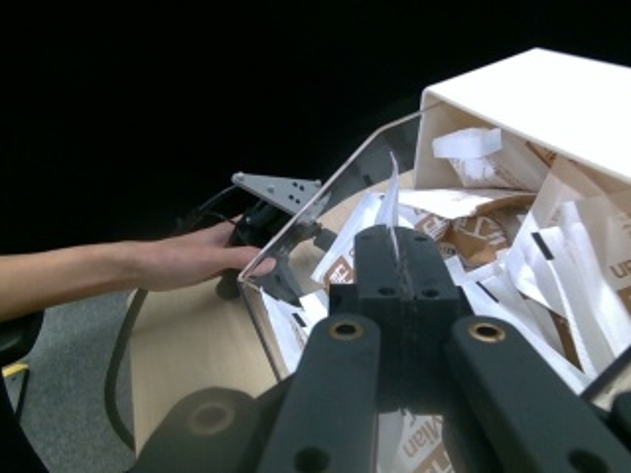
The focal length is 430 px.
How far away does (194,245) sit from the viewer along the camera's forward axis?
413 millimetres

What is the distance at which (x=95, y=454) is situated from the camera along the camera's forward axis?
1.202 metres

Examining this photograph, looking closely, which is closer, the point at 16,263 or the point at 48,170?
the point at 16,263

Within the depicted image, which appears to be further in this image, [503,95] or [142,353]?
[142,353]

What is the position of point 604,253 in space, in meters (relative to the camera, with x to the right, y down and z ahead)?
(0.089, 0.005, 0.124)

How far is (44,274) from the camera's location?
1.340 ft

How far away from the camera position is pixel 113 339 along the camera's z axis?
1.528 metres

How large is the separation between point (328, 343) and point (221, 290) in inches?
17.03

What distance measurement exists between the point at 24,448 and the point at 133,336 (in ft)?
0.591

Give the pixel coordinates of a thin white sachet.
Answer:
[391, 192]

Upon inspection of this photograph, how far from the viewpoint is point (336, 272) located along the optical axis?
195 mm

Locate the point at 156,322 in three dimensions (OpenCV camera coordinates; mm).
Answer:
(-175, 95, 493)

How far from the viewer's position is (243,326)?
45.5cm

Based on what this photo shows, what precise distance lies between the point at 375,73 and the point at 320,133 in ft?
0.434

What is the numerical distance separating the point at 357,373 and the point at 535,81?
162mm

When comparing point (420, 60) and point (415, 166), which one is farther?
point (420, 60)

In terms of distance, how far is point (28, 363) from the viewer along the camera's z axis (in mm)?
1541

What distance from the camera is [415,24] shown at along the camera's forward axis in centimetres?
68.2
